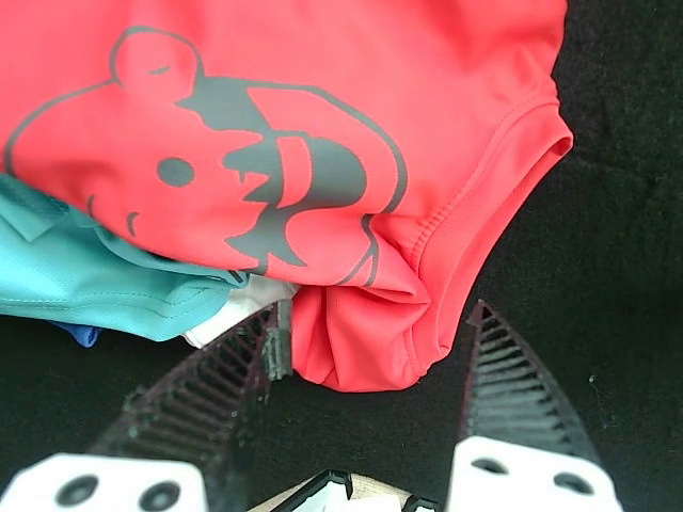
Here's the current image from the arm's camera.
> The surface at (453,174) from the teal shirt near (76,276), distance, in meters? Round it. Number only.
0.17
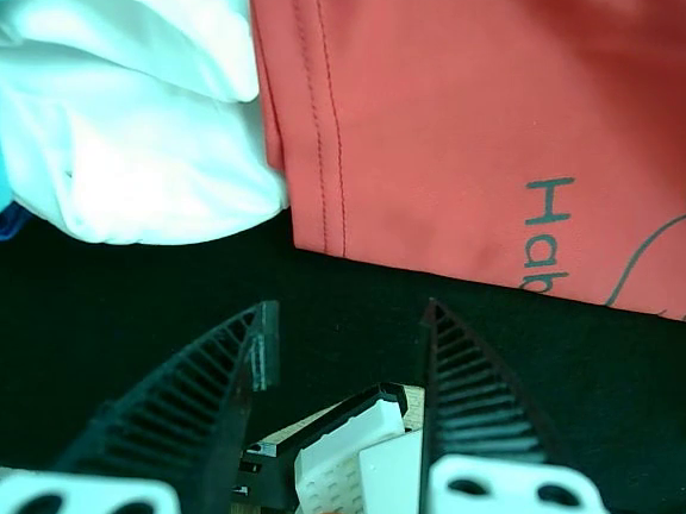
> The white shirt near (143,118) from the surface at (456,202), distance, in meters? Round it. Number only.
0.11
